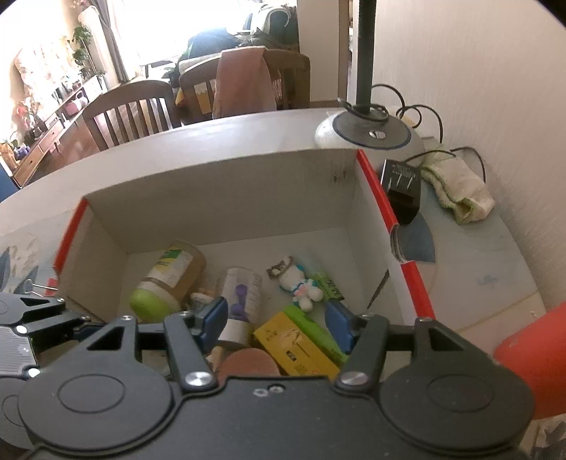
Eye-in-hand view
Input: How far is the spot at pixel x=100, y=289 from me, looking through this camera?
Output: It's about 22.3 cm away.
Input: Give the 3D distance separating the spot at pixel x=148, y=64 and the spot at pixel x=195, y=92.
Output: Close to 262.3 cm.
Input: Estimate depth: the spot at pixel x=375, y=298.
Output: The camera is 20.4 cm from the spot at pixel x=375, y=298.
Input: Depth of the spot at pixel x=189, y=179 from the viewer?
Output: Depth: 22.1 cm.
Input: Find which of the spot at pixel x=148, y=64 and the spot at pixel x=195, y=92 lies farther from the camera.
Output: The spot at pixel x=148, y=64 is further.
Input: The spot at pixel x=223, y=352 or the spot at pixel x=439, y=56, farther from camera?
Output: It's the spot at pixel x=439, y=56.
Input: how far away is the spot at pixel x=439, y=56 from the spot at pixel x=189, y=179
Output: Estimated: 53.3 cm.
